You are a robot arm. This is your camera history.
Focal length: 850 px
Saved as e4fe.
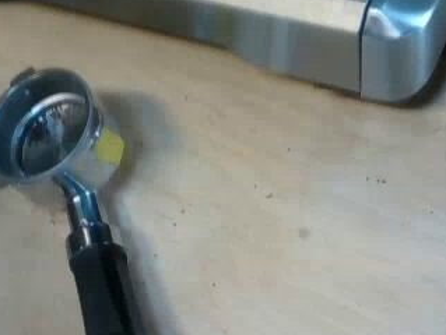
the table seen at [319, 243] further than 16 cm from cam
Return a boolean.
true
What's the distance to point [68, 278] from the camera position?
39.7 cm
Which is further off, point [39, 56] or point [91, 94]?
point [39, 56]
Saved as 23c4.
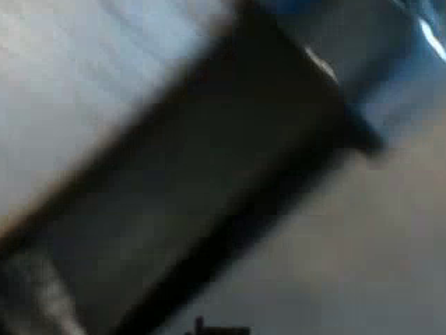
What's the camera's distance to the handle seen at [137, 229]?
11.5 cm
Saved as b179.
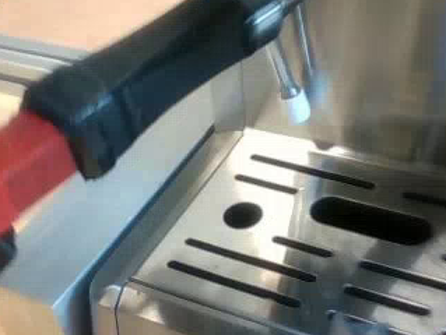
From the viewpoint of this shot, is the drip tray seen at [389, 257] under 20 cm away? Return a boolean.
false
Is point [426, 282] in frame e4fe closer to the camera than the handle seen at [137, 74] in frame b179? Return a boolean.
false
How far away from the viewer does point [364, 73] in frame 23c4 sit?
10.8 cm
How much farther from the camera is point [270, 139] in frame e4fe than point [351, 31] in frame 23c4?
28.8 cm
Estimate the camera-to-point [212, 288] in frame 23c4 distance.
12.6 cm
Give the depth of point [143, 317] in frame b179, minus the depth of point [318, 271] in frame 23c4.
24.1 cm
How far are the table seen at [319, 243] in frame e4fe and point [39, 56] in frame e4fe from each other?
18.9 cm
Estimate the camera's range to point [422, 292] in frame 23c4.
12.5 cm
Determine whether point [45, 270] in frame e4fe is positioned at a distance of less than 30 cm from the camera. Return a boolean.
false
